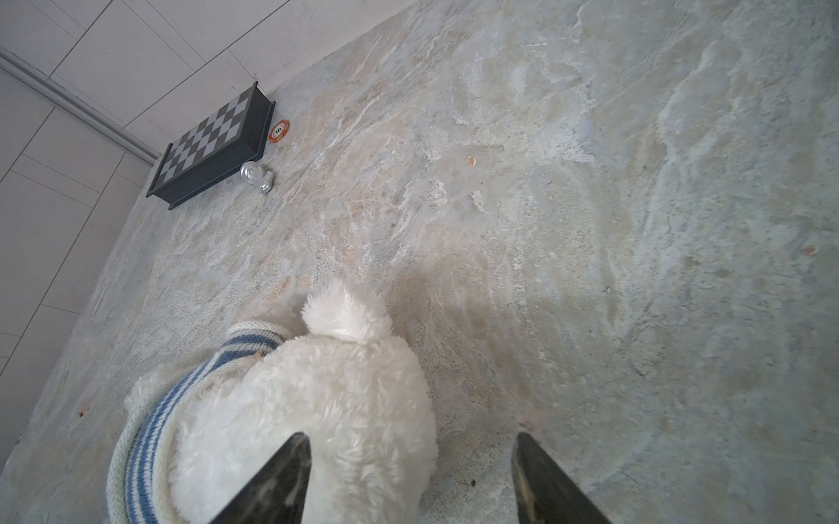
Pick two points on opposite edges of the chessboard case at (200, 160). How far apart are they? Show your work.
Actual size ≈ 25.4 cm
Edges: (154, 194), (273, 108)
Size in the image = √((273 - 154)² + (194 - 108)²) = 147 px
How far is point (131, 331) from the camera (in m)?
0.45
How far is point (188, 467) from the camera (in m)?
0.16
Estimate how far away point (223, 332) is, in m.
0.34
